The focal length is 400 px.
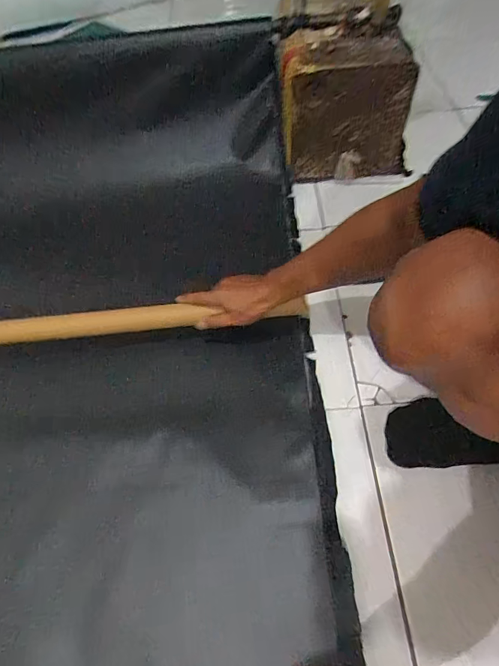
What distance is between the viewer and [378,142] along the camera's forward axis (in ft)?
2.77

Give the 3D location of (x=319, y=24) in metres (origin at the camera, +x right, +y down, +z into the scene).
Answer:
(0.140, -0.614, 0.806)

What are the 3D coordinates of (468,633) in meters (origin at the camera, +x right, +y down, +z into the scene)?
(0.254, 0.349, 0.469)

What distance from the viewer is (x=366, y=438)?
59.5 centimetres

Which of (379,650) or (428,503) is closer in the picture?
(379,650)

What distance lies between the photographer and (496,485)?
0.54 m

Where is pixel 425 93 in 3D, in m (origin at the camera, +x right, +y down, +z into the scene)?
(0.350, -0.475, 0.804)

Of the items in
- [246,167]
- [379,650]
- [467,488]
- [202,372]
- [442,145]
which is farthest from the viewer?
[442,145]

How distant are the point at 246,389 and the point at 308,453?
5.47 inches

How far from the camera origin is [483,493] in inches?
21.20

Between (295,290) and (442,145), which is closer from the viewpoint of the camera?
(295,290)

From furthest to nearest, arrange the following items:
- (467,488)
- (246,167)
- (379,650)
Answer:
(246,167) → (467,488) → (379,650)

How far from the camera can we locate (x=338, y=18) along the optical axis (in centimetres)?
79.8

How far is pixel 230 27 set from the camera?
2.677ft

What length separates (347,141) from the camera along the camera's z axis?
2.763 feet

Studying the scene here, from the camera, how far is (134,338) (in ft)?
2.15

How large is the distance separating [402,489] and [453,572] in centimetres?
10.8

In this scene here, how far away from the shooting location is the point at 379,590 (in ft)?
1.63

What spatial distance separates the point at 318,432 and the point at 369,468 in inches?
3.38

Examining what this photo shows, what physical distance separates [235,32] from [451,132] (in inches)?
24.83

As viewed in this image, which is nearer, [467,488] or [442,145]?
[467,488]

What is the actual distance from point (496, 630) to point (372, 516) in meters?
0.17

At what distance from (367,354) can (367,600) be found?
339 mm
